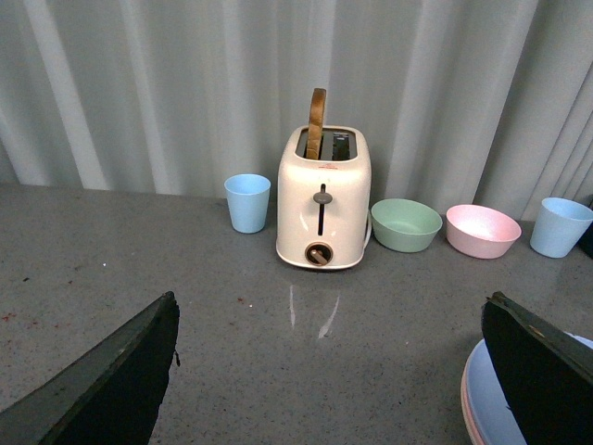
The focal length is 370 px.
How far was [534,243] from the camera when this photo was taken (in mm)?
630

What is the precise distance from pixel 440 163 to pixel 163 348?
680 mm

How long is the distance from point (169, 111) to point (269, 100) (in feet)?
0.605

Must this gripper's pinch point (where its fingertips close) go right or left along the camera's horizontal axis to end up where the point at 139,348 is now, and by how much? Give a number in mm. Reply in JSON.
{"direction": "left", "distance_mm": 42}

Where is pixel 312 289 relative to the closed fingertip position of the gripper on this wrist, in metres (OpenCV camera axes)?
(0.015, 0.066, 0.425)

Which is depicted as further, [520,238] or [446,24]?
[520,238]

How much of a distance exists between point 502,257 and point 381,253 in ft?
0.664

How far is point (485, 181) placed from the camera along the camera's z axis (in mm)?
705

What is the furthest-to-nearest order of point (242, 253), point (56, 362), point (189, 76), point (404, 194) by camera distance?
point (404, 194), point (189, 76), point (242, 253), point (56, 362)

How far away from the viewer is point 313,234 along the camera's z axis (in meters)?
0.506

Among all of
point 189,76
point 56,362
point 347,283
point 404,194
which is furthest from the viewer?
point 404,194

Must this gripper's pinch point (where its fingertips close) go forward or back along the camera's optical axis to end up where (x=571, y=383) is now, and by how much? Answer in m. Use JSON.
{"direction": "back", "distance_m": 0.030}

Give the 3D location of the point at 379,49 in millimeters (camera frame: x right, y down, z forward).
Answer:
(137, -294, 606)

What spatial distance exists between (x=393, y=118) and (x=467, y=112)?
0.120 m

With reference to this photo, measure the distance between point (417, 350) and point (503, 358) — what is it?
37.4 centimetres

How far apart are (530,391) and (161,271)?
533mm

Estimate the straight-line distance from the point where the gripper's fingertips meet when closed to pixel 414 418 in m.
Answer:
0.327

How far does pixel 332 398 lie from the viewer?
0.379 metres

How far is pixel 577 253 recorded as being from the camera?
2.044 feet

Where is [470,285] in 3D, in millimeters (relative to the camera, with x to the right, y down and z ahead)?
(258, 84, 545)

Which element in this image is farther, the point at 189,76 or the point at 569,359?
the point at 189,76

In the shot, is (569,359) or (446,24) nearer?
(569,359)

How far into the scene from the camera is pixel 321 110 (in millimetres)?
510

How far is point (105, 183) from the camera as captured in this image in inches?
30.01

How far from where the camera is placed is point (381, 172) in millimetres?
702

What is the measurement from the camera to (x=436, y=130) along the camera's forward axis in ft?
2.185

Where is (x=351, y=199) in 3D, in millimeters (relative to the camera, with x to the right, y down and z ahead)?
(72, -36, 480)
